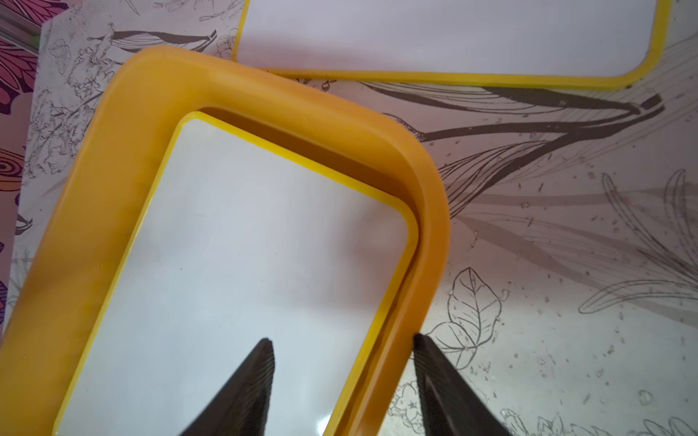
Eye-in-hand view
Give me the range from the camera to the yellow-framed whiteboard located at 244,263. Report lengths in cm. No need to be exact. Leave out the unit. 16
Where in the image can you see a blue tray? Not in the image.
